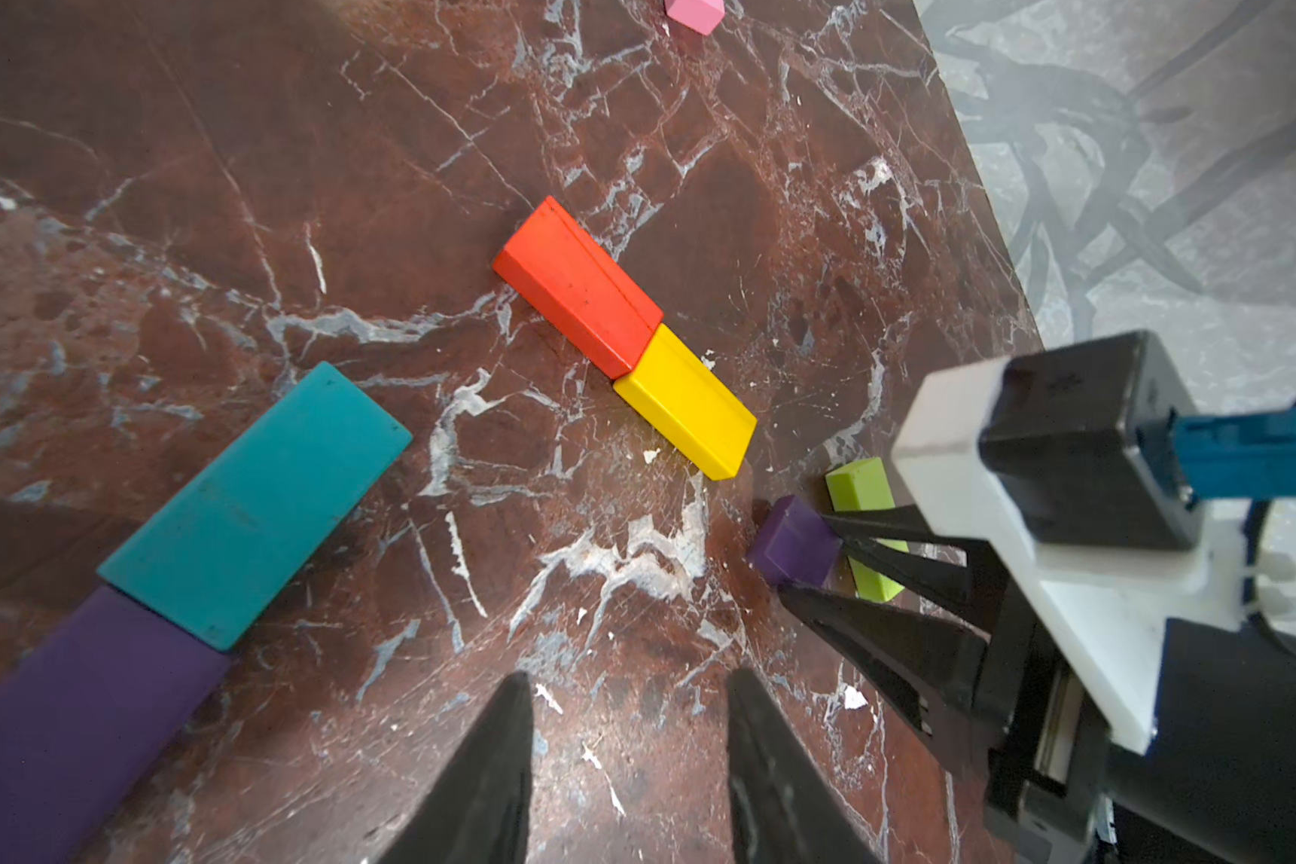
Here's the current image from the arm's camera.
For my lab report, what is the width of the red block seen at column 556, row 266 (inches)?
Maybe 1.3 inches.

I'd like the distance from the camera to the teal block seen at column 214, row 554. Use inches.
Its depth is about 4.4 inches.

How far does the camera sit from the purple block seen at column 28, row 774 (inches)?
About 3.7 inches from the camera.

